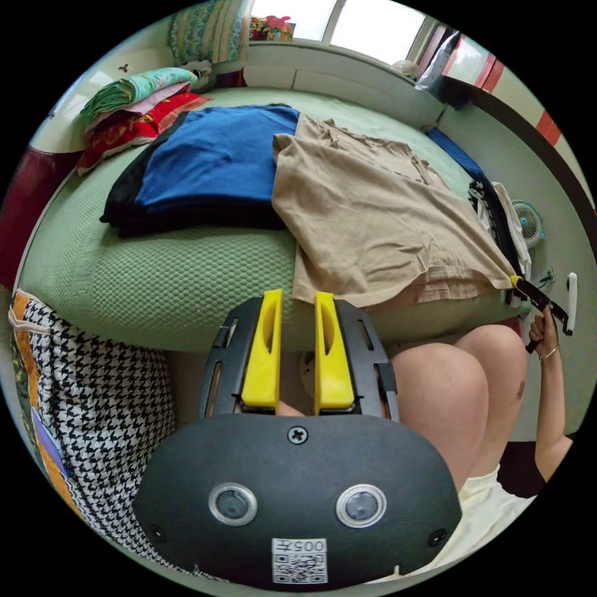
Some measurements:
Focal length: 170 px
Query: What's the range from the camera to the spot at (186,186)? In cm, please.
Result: 17.6 cm
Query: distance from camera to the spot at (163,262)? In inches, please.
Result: 7.2 in
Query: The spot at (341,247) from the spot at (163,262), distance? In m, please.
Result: 0.247 m
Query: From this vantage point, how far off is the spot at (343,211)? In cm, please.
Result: 25.9 cm
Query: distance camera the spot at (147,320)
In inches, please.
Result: 7.0 in
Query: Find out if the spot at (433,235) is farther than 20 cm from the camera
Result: yes
